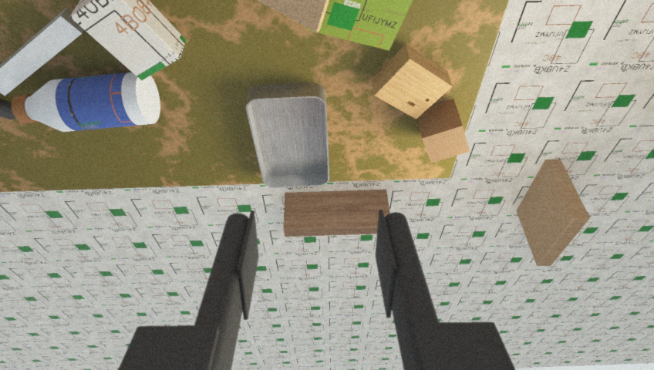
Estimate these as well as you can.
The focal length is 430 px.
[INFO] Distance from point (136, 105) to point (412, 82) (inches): 11
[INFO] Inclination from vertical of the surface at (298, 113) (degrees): 90
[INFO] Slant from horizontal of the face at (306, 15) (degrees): 27
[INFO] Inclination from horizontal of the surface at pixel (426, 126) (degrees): 90
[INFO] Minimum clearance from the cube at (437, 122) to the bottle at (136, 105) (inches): 12
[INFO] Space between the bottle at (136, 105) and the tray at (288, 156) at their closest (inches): 4
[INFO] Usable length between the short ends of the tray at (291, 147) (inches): 6
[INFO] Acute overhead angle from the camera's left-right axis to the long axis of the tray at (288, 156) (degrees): 88
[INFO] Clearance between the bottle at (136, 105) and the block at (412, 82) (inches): 9
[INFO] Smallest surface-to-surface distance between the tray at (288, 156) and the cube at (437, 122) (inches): 4
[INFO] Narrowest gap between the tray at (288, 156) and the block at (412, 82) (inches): 2
